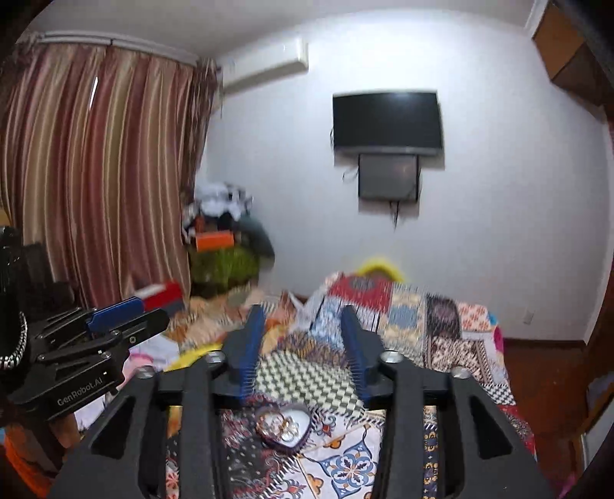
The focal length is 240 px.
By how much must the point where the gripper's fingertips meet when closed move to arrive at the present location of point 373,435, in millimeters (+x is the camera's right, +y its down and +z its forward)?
(127, 274, 174)

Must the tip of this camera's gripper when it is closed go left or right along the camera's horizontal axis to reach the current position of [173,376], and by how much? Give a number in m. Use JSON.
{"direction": "left", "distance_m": 0.043}

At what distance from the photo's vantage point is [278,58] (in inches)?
56.18

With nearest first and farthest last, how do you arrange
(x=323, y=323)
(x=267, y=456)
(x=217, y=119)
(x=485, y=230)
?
(x=267, y=456), (x=323, y=323), (x=485, y=230), (x=217, y=119)

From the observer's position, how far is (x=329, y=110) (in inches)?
59.04

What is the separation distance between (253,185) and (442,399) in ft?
6.64

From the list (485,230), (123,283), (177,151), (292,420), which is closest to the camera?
(292,420)

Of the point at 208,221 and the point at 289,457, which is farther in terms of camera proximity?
the point at 208,221

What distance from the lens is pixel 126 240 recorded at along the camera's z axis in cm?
145.4

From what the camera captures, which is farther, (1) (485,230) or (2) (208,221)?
(2) (208,221)

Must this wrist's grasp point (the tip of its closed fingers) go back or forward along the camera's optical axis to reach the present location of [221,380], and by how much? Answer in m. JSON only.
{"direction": "back", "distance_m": 0.063}

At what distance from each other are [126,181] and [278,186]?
1236 millimetres

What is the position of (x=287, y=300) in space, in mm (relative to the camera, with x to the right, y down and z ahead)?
(-60, 244, 1217)

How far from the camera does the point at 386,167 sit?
1.36 meters

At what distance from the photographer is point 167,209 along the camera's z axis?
5.637 feet

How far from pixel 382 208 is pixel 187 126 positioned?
185.1 cm

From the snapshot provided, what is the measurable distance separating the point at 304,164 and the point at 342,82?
0.72 m

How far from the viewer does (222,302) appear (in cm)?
125.3

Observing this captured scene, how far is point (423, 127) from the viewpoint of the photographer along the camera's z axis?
118.1 centimetres

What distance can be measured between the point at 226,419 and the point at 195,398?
0.41 m

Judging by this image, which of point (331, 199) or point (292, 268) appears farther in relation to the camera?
point (292, 268)

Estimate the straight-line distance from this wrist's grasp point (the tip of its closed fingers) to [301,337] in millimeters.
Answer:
611

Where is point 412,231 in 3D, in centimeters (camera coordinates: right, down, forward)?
(74.8, -14.5, 143.5)

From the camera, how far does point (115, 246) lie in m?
1.36

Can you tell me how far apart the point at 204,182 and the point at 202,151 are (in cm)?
32.1

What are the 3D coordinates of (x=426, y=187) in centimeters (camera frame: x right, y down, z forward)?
(82.1, -42.7, 132.2)

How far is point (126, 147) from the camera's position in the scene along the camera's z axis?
134.5 cm
